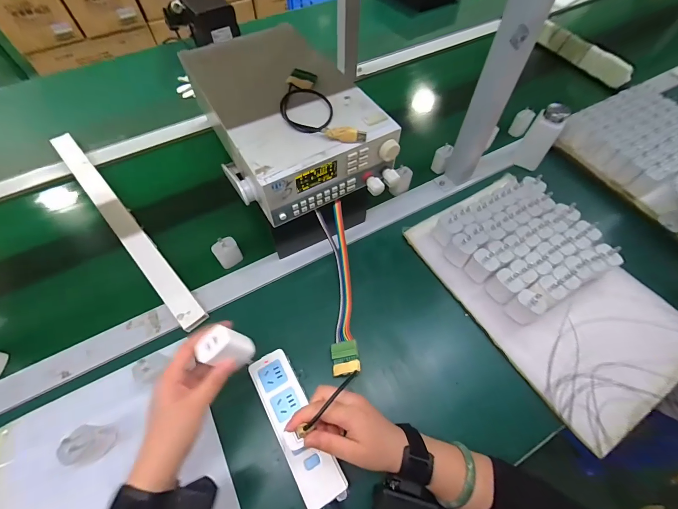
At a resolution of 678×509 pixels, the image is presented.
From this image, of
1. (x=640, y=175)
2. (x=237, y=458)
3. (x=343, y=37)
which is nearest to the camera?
(x=237, y=458)

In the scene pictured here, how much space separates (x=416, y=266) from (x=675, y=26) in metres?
2.462

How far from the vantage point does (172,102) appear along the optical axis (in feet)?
3.488

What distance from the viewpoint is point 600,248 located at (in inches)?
19.62

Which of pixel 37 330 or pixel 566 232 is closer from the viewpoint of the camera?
pixel 566 232

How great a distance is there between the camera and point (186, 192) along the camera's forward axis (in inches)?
29.94

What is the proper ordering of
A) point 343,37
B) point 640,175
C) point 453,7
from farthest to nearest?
1. point 453,7
2. point 343,37
3. point 640,175

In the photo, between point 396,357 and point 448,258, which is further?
point 448,258

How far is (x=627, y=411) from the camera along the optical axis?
45.5 cm

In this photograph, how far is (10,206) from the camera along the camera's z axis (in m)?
0.873

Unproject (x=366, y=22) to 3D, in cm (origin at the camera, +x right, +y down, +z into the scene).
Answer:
(9.7, -81.3, 110.1)

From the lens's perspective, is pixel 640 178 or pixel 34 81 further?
pixel 34 81

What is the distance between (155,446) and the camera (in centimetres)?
30.7

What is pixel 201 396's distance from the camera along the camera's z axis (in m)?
0.330

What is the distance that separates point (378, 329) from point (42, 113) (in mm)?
1157

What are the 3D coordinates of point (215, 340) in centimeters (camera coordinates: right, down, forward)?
(-13.6, 9.5, 34.4)

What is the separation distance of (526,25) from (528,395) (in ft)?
1.612

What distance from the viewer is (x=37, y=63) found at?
5.106 ft

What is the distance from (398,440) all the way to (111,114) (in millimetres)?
1239

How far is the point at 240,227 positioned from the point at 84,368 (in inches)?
17.11

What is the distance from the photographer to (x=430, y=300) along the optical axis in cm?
52.0

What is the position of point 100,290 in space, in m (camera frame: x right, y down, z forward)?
(-0.748, 0.112, 0.984)

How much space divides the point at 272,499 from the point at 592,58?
122.2cm
